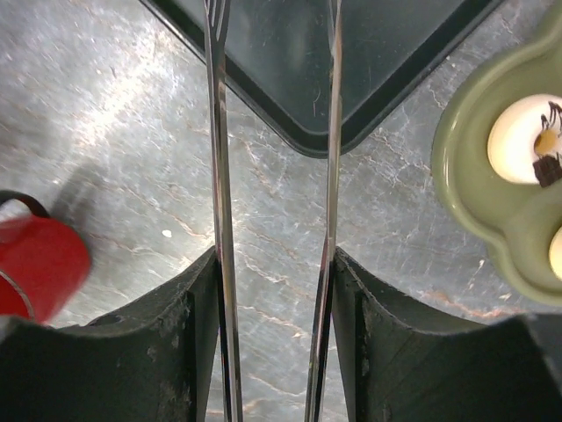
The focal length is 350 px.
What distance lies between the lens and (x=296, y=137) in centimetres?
26.2

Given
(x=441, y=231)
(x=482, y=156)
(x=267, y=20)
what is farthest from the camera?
(x=441, y=231)

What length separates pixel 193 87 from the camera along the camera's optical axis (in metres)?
0.263

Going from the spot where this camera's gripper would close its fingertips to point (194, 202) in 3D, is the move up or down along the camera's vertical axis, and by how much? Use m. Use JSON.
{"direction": "up", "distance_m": 0.026}

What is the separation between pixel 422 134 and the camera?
28.0 cm

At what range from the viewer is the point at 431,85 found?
0.269 metres

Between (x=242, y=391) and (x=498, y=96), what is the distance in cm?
35.9

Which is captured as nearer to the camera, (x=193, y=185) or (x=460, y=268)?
(x=193, y=185)

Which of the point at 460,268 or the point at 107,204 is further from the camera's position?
the point at 460,268

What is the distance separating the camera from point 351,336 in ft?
0.323

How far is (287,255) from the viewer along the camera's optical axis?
31.0cm

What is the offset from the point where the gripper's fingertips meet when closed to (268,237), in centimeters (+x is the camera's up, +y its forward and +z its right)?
(-0.5, 15.5, -0.8)

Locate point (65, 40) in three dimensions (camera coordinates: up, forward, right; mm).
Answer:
(126, 250, -157)

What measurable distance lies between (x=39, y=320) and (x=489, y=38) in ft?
1.260

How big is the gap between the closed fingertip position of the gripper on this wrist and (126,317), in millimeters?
80

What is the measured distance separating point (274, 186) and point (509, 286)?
0.812ft

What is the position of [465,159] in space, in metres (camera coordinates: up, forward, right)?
(0.043, 0.277, 0.151)

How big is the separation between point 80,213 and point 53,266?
5.6 centimetres

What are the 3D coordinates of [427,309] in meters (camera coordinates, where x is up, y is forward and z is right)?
(-0.023, 0.082, 0.035)

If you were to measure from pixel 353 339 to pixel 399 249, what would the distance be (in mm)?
232

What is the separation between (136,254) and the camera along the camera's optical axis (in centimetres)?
30.5

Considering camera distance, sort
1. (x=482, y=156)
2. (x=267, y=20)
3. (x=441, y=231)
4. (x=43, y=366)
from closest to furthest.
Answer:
1. (x=43, y=366)
2. (x=267, y=20)
3. (x=482, y=156)
4. (x=441, y=231)

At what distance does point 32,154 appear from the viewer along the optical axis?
0.900ft

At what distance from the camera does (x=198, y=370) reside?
99 millimetres

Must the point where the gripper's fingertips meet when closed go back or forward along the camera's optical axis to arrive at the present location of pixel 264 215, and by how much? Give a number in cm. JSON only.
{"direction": "forward", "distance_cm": 14.8}

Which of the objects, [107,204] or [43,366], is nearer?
[43,366]

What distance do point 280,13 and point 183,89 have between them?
0.299 feet
